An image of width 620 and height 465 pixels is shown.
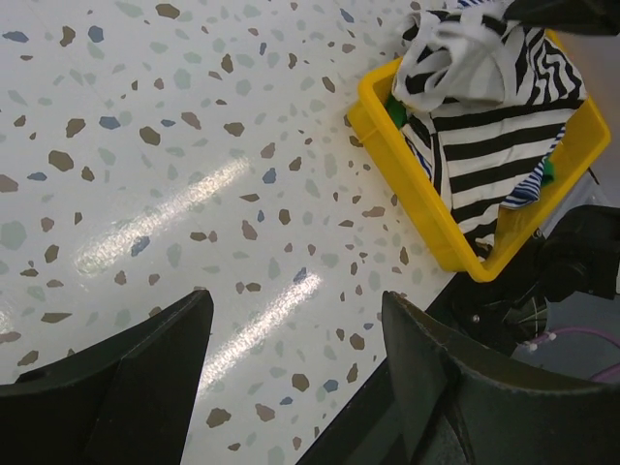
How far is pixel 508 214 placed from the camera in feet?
1.601

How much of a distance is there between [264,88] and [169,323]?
0.333m

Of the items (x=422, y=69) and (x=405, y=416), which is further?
(x=422, y=69)

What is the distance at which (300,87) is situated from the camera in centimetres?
40.7

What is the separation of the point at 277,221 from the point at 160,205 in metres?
0.107

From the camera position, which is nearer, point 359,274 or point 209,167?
point 209,167

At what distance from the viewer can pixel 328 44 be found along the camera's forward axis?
435 millimetres

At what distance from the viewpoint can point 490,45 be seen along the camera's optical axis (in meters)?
0.344

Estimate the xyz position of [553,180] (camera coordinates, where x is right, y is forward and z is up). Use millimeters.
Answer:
(317, 500, 73)

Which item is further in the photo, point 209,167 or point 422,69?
point 422,69

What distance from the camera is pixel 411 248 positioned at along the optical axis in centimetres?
43.3

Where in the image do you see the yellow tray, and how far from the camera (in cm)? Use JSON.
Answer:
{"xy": [412, 170], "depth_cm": 37.4}

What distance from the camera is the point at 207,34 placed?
0.371m

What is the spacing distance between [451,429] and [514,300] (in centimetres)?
41.4

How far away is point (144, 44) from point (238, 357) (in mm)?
296

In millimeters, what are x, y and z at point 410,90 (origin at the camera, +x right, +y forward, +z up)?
(98, 394, 152)

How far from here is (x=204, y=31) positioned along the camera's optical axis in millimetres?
370

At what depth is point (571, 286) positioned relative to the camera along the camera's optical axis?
1.174 ft
